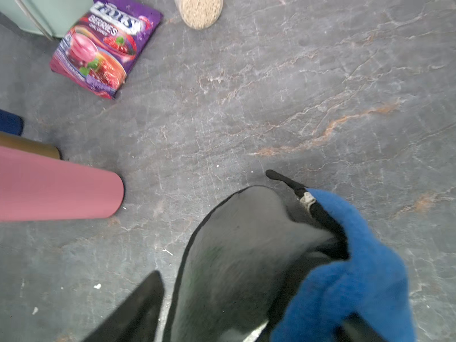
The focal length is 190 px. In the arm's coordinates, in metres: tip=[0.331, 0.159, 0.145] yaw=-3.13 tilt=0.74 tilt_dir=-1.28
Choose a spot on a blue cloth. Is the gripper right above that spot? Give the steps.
Blue cloth: at (335, 284)
Where the gripper would land: (264, 245)
Error right in the image ≈ 0.042 m
Error up in the image ≈ 0.006 m, ignoring height (the point only appears below the landing spot because of the viewpoint)
Image right, in the arm's axes = (cos(yaw), sin(yaw)) = (cos(-3.13), sin(-3.13)) = (-1.000, -0.012)
Image up, in the arm's axes = (-sin(yaw), cos(yaw)) = (0.012, -1.000)
Move = error right · image right + error up · image up = 0.042 · (-1.000, -0.012) + 0.006 · (0.012, -1.000) = (-0.042, -0.007) m
New position = tip + move = (0.331, 0.159) + (-0.042, -0.007) = (0.289, 0.152) m
Distance to move = √((-0.042)² + (-0.007)²) = 0.043 m
Lined up (within 0.02 m)? 0.043 ≥ 0.02, so no
